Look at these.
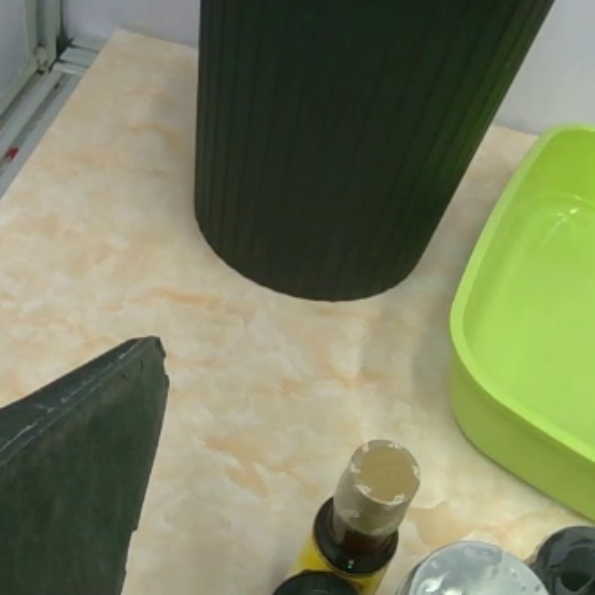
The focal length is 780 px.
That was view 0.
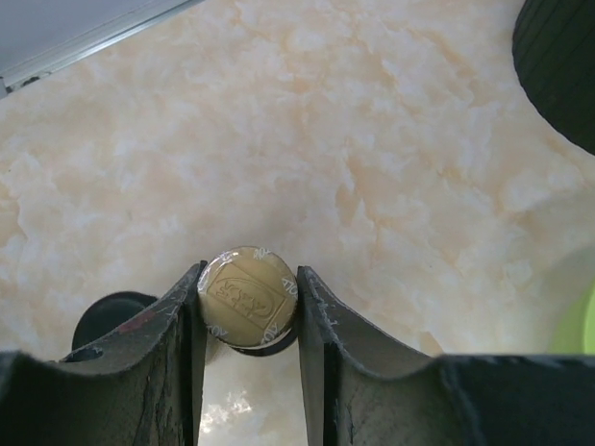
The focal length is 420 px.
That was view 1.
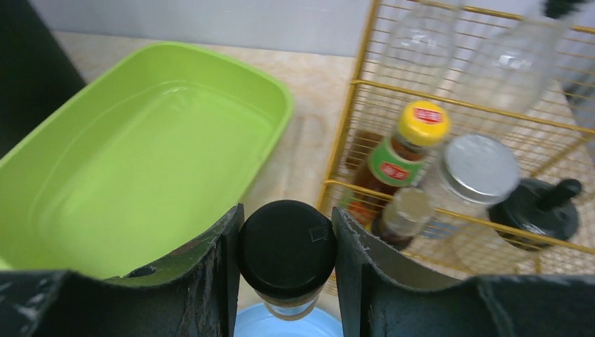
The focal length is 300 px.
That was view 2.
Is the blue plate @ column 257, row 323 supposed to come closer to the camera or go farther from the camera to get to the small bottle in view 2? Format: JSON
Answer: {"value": "closer"}
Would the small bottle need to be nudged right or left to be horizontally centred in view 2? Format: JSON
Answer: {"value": "left"}
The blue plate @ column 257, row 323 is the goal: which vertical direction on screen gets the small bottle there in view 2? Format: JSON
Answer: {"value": "down"}
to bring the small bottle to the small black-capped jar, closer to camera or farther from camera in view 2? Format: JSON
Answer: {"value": "closer"}
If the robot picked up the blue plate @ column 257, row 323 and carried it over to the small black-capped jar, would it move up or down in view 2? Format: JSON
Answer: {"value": "up"}
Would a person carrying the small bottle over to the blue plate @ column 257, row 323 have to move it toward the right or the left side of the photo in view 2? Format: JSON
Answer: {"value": "left"}
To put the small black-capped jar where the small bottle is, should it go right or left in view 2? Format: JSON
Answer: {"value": "right"}
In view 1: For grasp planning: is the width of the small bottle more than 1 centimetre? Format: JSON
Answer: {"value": true}
